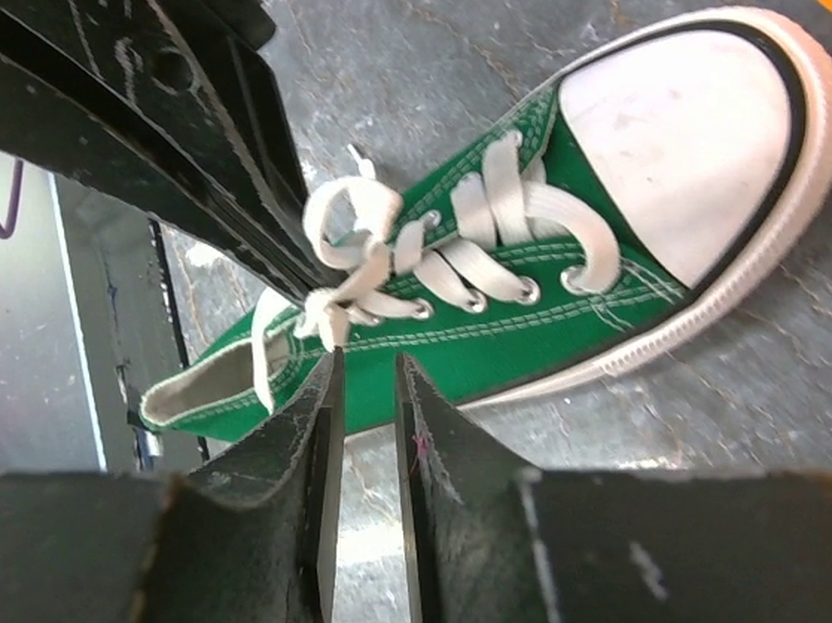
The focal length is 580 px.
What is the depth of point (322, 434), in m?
0.115
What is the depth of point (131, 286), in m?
0.404
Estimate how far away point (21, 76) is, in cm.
10.7
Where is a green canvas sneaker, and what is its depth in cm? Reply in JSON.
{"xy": [639, 192], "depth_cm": 15.6}
